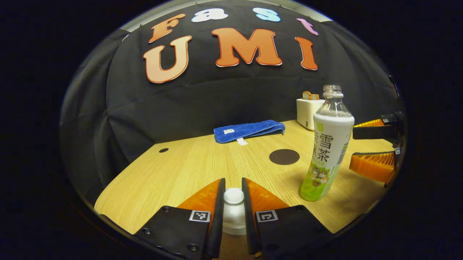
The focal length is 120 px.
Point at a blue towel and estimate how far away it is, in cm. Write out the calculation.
Pixel: (251, 129)
Opposite edges: (214, 136), (283, 124)
Size in the image = sqrt((283 - 214)^2 + (136 - 124)^2) = 70 px
Actual size: about 37.2 cm
Depth = focal length * actual size / size in the image = 120 * 37.2 / 70 = 63.8 cm
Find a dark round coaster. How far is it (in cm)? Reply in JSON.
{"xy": [285, 156], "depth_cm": 34.3}
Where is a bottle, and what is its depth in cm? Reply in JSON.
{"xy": [320, 168], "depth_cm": 12.7}
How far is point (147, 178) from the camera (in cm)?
29.9
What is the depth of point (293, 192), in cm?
19.2
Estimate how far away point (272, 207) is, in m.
0.08
